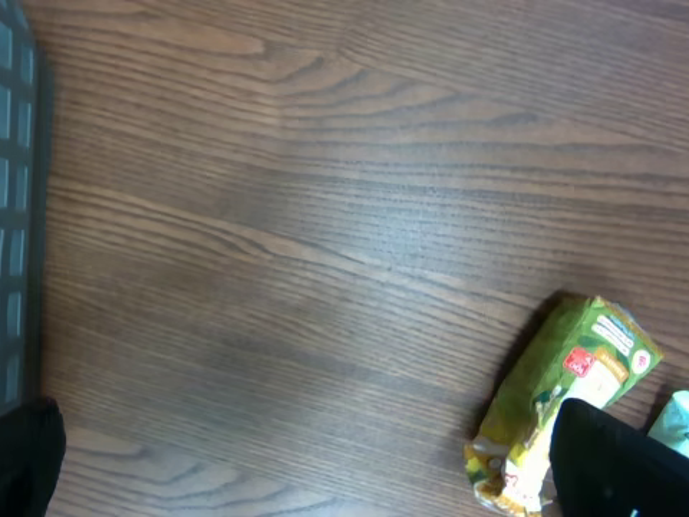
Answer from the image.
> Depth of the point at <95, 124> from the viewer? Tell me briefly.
Roughly 29.8 cm.
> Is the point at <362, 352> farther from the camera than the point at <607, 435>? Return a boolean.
True
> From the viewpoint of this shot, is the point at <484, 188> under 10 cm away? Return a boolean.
False
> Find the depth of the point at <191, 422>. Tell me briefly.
Roughly 30.7 cm from the viewpoint.
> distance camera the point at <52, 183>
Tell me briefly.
Around 29.7 cm.
